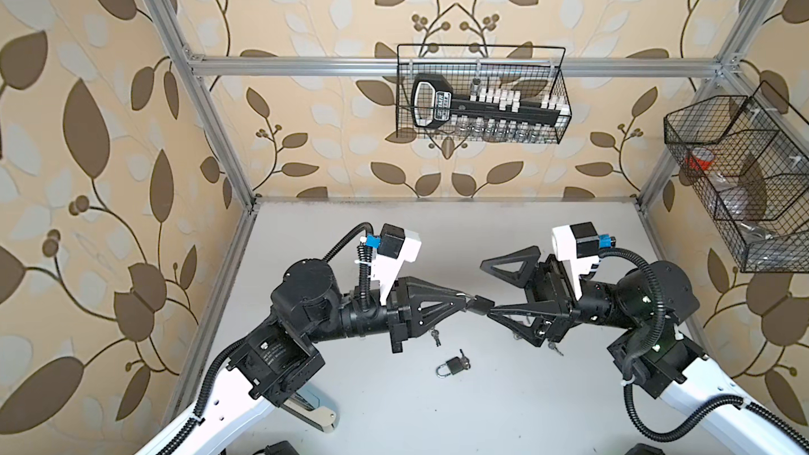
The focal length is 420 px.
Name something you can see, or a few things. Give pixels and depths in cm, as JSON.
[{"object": "black padlock", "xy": [457, 364], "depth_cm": 90.6}, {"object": "red cap item in basket", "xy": [699, 156], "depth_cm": 87.8}]
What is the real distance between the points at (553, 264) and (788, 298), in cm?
57.3
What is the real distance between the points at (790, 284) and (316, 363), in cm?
86.8
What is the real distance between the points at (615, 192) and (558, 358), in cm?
58.8
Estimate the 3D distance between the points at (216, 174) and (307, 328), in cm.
83.7
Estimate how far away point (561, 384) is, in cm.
91.7
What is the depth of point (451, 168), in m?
1.182
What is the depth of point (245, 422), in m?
0.453
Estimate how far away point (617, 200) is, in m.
1.244
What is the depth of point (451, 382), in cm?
89.4
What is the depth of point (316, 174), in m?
1.202
